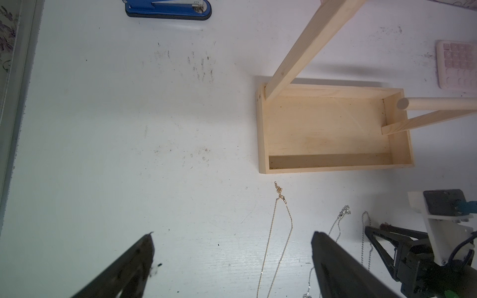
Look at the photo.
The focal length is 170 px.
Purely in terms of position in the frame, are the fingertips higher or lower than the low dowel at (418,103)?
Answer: The fingertips are lower in the frame.
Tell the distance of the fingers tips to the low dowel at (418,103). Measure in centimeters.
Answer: approx 26 centimeters
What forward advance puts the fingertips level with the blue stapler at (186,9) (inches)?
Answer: Roughly 13 inches.
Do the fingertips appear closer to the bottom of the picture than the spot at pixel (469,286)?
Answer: No.
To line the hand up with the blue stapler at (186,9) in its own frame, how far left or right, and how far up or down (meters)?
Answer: Aligning the claw with the blue stapler at (186,9) in the gripper's own frame takes 0.09 meters to the left and 0.16 meters up.
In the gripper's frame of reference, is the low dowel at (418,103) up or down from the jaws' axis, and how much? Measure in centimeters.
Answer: For the arm to point straight at the low dowel at (418,103), its up/down shift in the gripper frame is 4 centimeters up.
